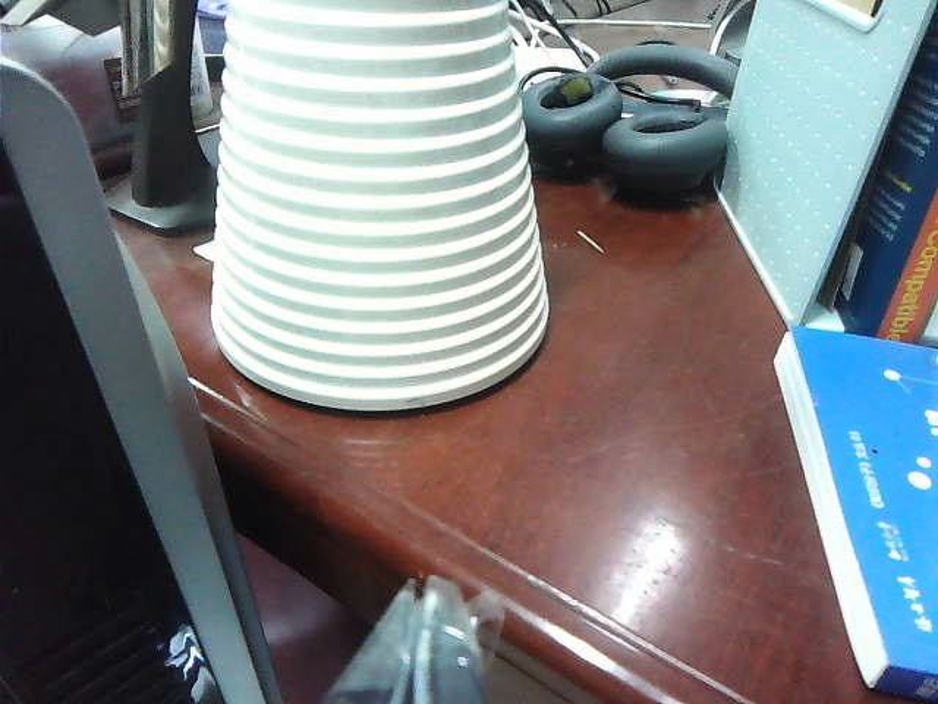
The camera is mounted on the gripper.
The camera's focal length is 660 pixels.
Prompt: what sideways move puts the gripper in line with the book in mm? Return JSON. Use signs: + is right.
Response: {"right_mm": 151}

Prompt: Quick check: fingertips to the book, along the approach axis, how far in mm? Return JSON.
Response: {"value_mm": 121}

